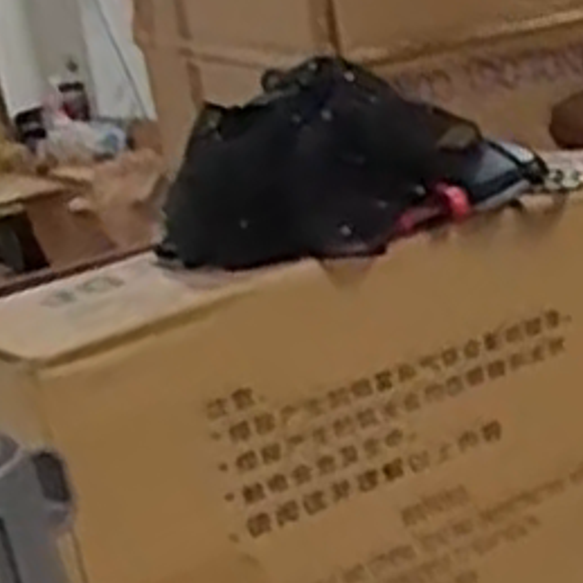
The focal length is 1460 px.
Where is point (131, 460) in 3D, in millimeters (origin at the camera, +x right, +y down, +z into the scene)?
(-53, 56, 488)

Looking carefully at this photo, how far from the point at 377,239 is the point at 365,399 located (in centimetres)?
5.9

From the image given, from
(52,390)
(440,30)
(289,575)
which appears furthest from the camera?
(440,30)

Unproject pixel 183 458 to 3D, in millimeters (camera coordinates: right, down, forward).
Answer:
(-36, 56, 496)

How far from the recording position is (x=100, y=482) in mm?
481

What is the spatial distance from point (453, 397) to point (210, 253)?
107 millimetres

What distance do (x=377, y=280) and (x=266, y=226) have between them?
0.044 meters

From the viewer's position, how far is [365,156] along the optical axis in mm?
530

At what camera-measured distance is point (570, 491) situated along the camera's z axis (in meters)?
0.592

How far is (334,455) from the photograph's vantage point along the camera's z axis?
20.74 inches

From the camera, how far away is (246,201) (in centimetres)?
53.7

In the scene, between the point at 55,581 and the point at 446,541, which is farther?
the point at 446,541

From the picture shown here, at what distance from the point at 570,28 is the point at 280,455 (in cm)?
39.0

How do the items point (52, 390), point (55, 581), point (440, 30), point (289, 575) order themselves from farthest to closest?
point (440, 30) > point (289, 575) > point (52, 390) > point (55, 581)

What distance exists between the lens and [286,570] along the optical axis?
52.6cm

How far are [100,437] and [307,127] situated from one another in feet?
0.446

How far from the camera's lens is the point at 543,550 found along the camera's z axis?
0.588 meters

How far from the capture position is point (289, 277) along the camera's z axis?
513 millimetres

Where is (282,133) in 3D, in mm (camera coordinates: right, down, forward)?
(-3, -57, 538)

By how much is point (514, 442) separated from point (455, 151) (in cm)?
11.7

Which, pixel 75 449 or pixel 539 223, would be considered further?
pixel 539 223

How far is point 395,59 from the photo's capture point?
0.777m

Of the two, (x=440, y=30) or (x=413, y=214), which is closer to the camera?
(x=413, y=214)
